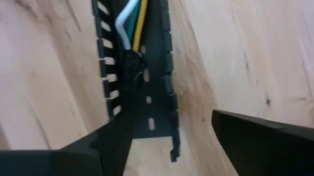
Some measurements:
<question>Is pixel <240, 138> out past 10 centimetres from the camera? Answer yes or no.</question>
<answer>no</answer>
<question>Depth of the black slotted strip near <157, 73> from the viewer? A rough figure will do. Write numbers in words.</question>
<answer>fifteen centimetres</answer>
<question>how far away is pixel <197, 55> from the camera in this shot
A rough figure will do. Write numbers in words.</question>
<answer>fifteen centimetres</answer>
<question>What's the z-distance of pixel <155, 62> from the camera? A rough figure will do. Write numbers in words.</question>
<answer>fifteen centimetres</answer>
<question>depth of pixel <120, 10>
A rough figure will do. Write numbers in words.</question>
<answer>fourteen centimetres</answer>
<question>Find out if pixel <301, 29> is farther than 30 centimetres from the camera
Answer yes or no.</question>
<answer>no</answer>
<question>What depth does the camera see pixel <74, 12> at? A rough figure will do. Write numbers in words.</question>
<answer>fifteen centimetres</answer>
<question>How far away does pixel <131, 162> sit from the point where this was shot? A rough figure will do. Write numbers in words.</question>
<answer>sixteen centimetres</answer>
